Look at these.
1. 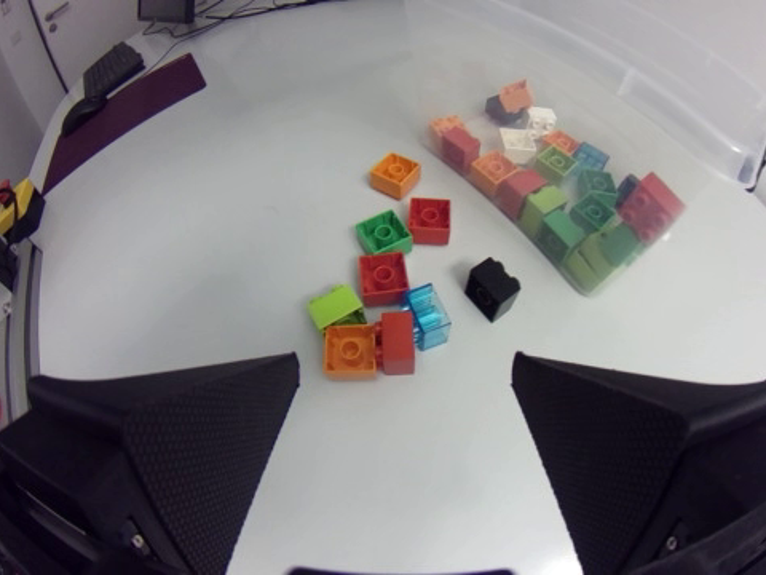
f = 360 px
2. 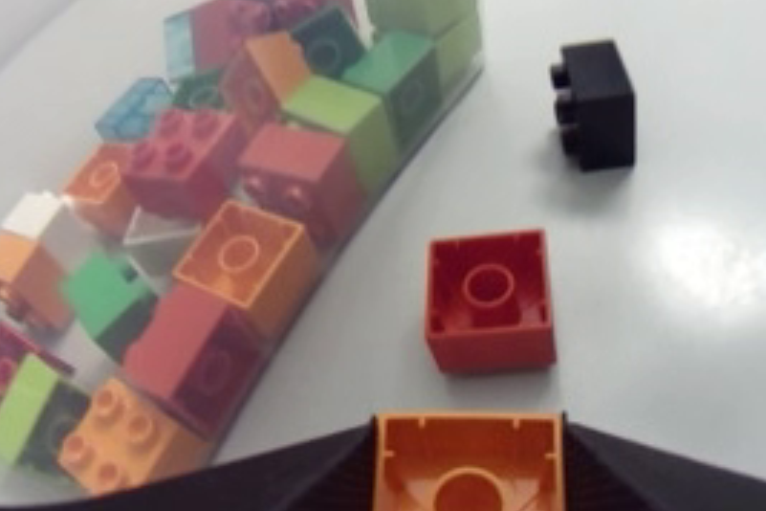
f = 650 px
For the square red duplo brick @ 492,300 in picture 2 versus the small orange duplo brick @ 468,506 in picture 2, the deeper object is the square red duplo brick.
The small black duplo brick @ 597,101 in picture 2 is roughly 2.5 centimeters across.
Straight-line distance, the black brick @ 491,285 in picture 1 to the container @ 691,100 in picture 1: 23.8 centimeters.
